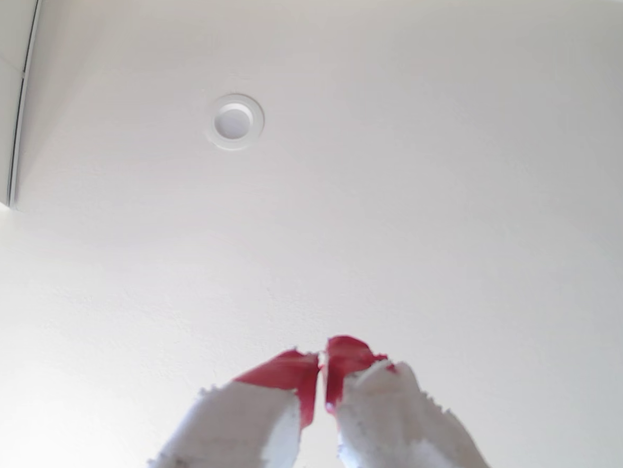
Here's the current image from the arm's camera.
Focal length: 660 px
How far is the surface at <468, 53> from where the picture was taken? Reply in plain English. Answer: From the lens, the surface at <468, 53> is about 44.7 in away.
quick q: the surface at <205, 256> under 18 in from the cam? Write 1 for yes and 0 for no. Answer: 0
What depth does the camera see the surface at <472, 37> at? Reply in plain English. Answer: The camera is separated from the surface at <472, 37> by 45.0 in.
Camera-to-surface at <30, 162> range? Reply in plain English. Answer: In camera coordinates, the surface at <30, 162> has a depth of 43.9 in.
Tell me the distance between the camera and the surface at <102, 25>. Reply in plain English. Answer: Seen from the camera, the surface at <102, 25> lies at a depth of 45.9 in.
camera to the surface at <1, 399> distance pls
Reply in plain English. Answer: The depth of the surface at <1, 399> is 40.6 in.
